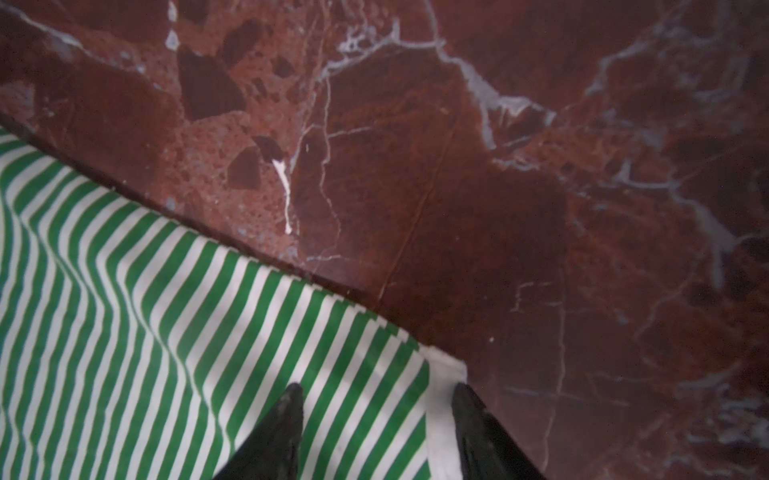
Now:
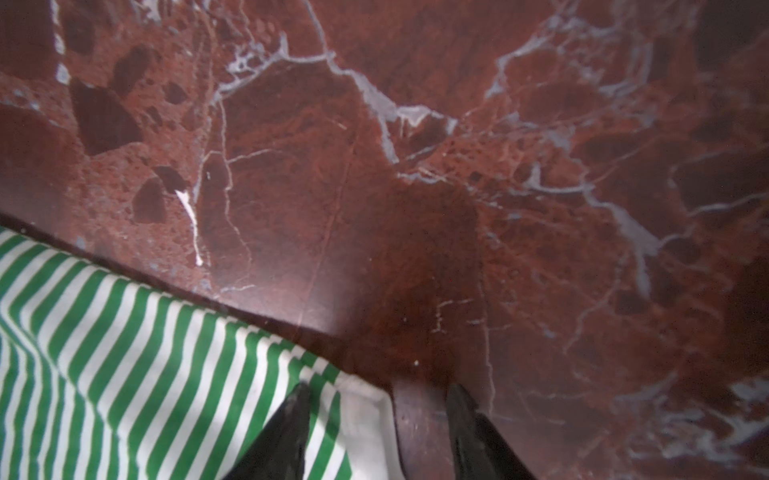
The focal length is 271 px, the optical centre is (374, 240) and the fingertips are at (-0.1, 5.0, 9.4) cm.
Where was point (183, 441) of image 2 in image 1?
[261, 401]
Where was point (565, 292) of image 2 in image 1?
[641, 281]
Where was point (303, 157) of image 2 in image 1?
[402, 137]
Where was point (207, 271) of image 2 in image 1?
[295, 239]
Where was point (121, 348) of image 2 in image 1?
[209, 307]
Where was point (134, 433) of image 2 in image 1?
[217, 391]
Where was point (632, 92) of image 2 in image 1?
[725, 99]
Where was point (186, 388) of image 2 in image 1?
[265, 349]
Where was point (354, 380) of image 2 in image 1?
[435, 351]
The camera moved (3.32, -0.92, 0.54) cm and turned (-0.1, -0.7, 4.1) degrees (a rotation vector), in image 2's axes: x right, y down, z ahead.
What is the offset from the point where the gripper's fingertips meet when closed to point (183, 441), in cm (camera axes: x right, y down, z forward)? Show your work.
In image 1: (261, 401)
Lens distortion: small
Corrected for the turn = (261, 401) rotated by (0.1, 0.7, -4.1) degrees = (277, 407)
Parallax in x = 277 - 183 = 94 px
Pixels from centre = 277 - 374 = -97 px
Depth = (focal length × move right - pixels from centre × move ahead) / parallax = (271 × 3.32 - (-97) × 0.54) / 94 = (899.72 - (-52.38)) / 94 = 952.1 / 94 = 10.1 cm
Right of the camera ≈ -7.2 cm
Down from the camera ≈ 7.0 cm
Offset = (right, down, depth) - fingertips = (-7.2, 7.0, 10.1) - (-0.1, 5.0, 9.4) = (-7.1, 2.0, 0.7) cm
If I closed now, would that point be between the fingertips? no
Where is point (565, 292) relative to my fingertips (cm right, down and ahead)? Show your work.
In image 1: (641, 281)
Lens distortion: small
Corrected for the turn = (641, 281) rotated by (0.1, 0.7, -4.1) degrees = (650, 261)
Parallax in x = 650 - 565 = 85 px
Pixels from centre = 650 - 374 = 276 px
Depth = (focal length × move right - pixels from centre × move ahead) / parallax = (271 × 3.32 - 276 × 0.54) / 85 = (899.72 - 149.04) / 85 = 750.68 / 85 = 8.8 cm
Right of the camera = (x - centre x) × depth / focal length = (565 - 374) × 8.8 / 271 = 6.2 cm
Down from the camera = (y - centre y) × depth / focal length = (292 - 240) × 8.8 / 271 = 1.7 cm
Offset = (right, down, depth) - fingertips = (6.2, 1.7, 8.8) - (-0.1, 5.0, 9.4) = (6.3, -3.3, -0.6) cm
If I closed now, would that point be between the fingertips? no
